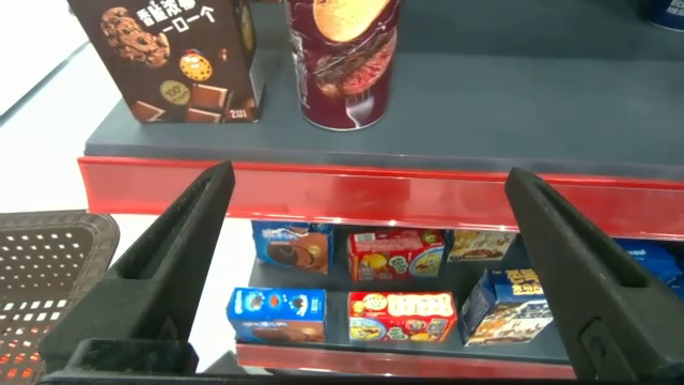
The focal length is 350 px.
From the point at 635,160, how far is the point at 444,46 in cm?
17.6

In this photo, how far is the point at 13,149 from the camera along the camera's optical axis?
1.47 m

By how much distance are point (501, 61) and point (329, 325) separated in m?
0.43

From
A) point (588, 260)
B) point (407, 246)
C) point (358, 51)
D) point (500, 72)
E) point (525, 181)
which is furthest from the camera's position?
point (407, 246)

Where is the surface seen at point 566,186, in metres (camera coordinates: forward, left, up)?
(0.218, -0.142, 0.006)

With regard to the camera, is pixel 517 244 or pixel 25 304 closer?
pixel 25 304

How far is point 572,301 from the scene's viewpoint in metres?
0.09

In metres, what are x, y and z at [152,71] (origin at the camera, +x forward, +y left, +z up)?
(0.219, 0.120, 0.079)

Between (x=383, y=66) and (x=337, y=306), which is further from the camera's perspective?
(x=337, y=306)

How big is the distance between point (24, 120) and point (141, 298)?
210.2 cm

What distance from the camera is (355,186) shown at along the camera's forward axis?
0.743ft

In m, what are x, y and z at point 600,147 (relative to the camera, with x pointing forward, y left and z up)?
(0.228, -0.171, 0.033)

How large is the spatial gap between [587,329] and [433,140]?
0.17m

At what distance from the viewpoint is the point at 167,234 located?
0.09 m

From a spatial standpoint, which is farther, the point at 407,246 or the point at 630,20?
the point at 407,246

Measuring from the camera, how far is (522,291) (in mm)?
423

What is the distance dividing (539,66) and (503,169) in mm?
131

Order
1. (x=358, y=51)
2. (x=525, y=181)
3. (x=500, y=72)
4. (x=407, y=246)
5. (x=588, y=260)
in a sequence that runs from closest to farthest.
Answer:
(x=588, y=260), (x=525, y=181), (x=358, y=51), (x=500, y=72), (x=407, y=246)

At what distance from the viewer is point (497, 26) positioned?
33.3 cm

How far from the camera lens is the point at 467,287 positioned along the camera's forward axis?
0.57 meters

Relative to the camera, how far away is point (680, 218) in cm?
22.0

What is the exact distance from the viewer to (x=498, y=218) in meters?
0.23

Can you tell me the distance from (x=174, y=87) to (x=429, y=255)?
0.43m
